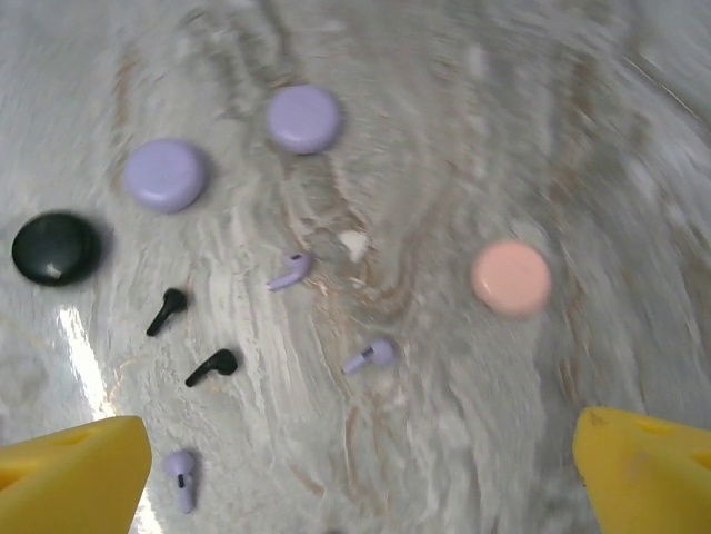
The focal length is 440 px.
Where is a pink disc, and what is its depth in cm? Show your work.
Location: (511, 278)
Edges: (470, 278), (550, 278)
Size in pixels = 550 - 470 = 80 px
Real size ≈ 5.0 cm
Distance from the camera = focal length * real size / size in pixels = 440 * 5.0 / 80 = 27.5 cm
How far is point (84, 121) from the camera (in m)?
0.30
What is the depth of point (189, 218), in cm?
28.9
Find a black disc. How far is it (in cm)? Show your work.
Location: (56, 247)
Edges: (56, 211), (56, 286)
Size in pixels = 286 - 211 = 75 px
Real size ≈ 4.7 cm
Distance from the camera = focal length * real size / size in pixels = 440 * 4.7 / 75 = 27.6 cm
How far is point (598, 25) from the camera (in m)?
0.35
